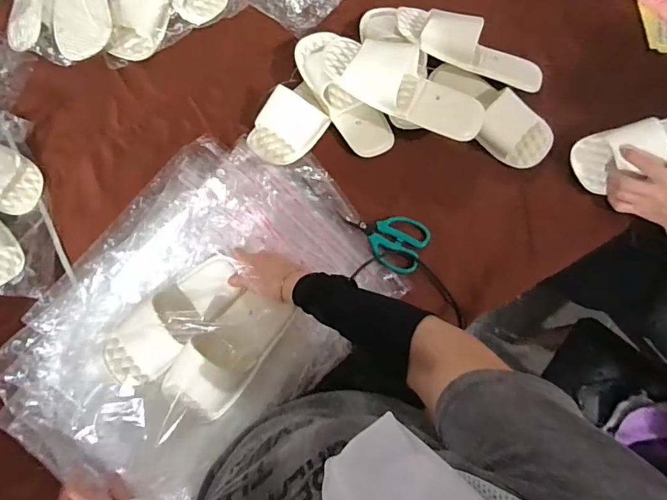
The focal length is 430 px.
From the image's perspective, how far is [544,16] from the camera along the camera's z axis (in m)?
0.82

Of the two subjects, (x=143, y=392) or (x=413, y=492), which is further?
(x=143, y=392)

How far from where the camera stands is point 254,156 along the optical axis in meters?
0.70

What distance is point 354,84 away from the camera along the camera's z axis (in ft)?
2.20

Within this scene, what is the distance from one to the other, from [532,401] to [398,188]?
0.48 metres

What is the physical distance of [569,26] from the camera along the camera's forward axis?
808 mm

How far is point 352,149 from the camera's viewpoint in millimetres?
722

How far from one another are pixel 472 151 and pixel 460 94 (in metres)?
0.10

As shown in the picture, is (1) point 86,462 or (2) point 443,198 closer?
(1) point 86,462

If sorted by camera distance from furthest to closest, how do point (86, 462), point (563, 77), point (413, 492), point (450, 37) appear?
point (563, 77) > point (450, 37) > point (86, 462) > point (413, 492)

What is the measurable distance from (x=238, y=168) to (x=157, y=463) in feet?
1.45

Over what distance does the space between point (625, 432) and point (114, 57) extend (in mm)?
1227

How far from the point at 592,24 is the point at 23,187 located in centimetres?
102.9

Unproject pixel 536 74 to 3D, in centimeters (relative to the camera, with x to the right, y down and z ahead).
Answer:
(34.6, -30.1, 75.3)

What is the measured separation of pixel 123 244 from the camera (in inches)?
24.34

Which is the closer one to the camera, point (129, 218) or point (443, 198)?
point (129, 218)

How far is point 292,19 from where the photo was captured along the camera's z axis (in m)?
0.80

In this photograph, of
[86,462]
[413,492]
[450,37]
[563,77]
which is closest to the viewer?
[413,492]

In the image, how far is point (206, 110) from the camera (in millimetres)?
775

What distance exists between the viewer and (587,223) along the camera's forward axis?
0.67 m

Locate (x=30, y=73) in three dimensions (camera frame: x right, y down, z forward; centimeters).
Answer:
(-55.2, -32.2, 76.1)

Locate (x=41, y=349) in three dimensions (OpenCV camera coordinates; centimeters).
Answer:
(-41.7, 14.2, 59.7)

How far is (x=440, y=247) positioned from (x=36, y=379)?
0.63m
